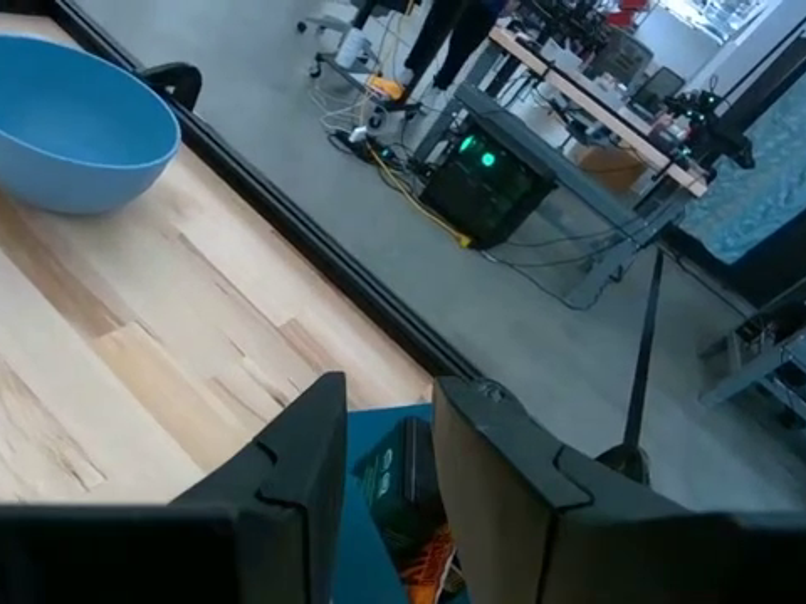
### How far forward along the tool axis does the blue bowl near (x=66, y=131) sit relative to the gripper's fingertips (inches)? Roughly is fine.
About 14 in.

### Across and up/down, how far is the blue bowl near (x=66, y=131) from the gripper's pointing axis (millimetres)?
Shift 233 mm left and 34 mm up.

